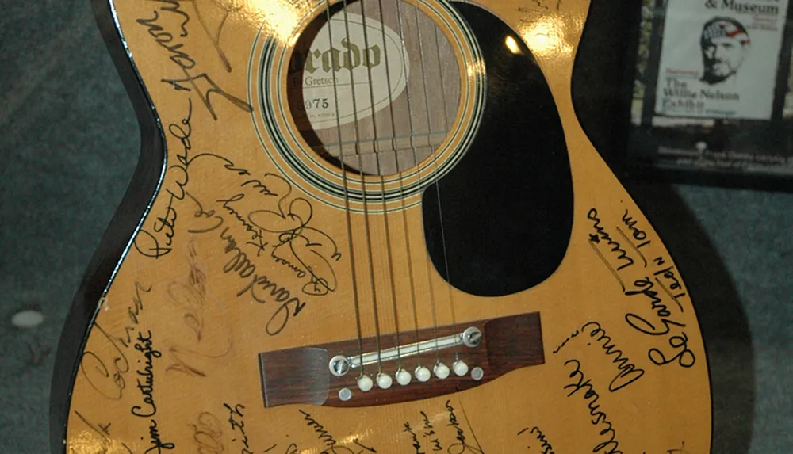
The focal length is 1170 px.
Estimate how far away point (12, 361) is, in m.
0.873
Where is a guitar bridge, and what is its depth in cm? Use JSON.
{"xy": [401, 364], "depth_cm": 67.8}
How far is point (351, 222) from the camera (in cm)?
67.2
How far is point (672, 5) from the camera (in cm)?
87.1
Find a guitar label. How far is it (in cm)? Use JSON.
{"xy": [346, 73], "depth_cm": 72.2}
